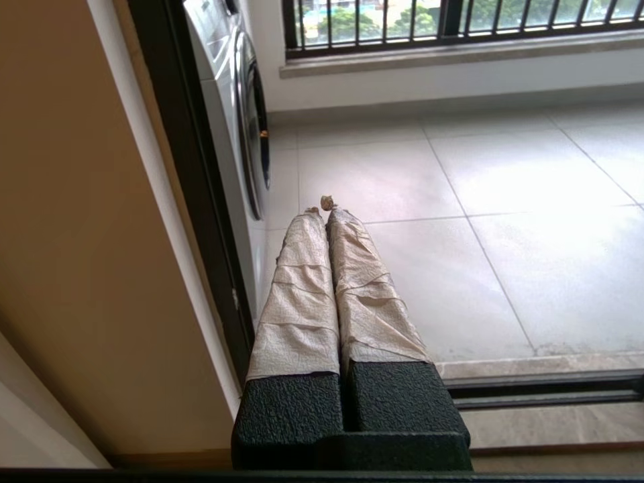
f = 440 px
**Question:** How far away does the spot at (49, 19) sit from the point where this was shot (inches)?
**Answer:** 14.1 inches

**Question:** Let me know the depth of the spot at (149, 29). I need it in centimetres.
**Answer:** 44.5 centimetres

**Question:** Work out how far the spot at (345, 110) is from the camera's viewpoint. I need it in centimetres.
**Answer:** 224.8 centimetres

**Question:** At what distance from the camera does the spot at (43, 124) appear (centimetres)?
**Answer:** 42.0 centimetres

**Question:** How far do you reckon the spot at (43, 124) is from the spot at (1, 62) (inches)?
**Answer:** 2.5 inches

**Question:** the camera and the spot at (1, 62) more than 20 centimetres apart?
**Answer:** yep

